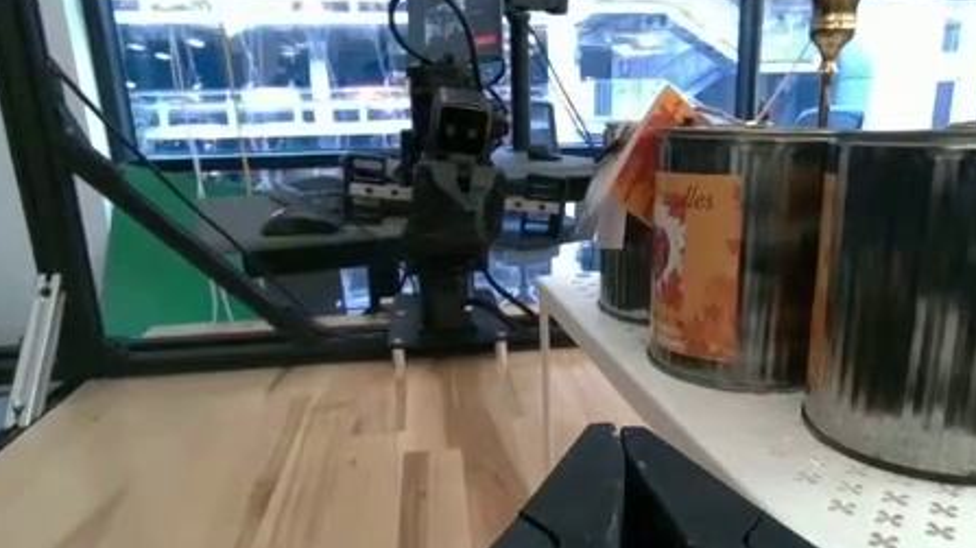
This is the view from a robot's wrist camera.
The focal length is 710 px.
(1) Work out how long the orange label at <695, 274> is.
Solution: 2.6 in
